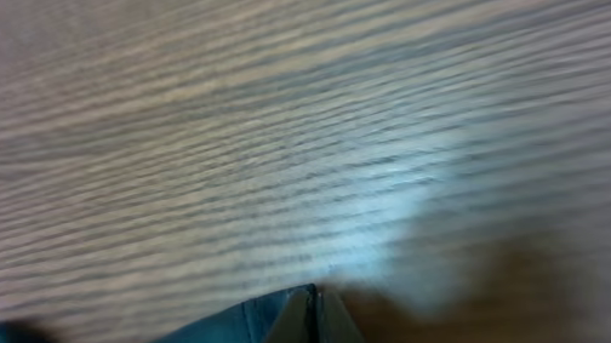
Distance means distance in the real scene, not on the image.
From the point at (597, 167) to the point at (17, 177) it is 19.9 cm.
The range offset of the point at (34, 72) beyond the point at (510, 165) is 6.4 cm.
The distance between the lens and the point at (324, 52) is 12.8 cm.
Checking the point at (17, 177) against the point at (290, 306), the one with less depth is the point at (290, 306).
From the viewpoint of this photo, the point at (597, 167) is 9.8 cm away.
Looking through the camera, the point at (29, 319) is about 14.2 cm away.
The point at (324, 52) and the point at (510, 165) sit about 6.6 cm from each other.
